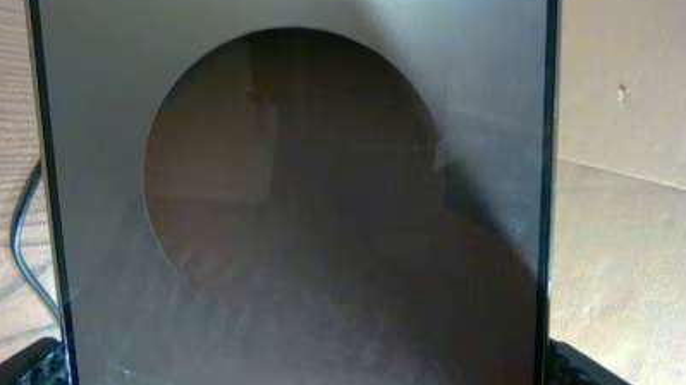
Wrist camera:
Estimate the camera's range to the spot at pixel [188, 169].
=> Roughly 3 inches
Is it the spot at pixel [569, 262] or the spot at pixel [420, 289] that's closer to the camera?
=> The spot at pixel [420, 289]
Let me check the distance from the spot at pixel [569, 262] to the spot at pixel [195, 308].
=> Roughly 33 inches
Quick one: depth of the spot at pixel [609, 83]?
=> Roughly 32 inches
Need depth of the spot at pixel [195, 308] from the camera.
=> Roughly 3 inches
Ranking the spot at pixel [251, 114] and the spot at pixel [647, 213] by distance from the camera, which comes out farther?
=> The spot at pixel [647, 213]
Any idea how far the spot at pixel [647, 213] is from the spot at pixel [188, 169]?
=> Roughly 34 inches
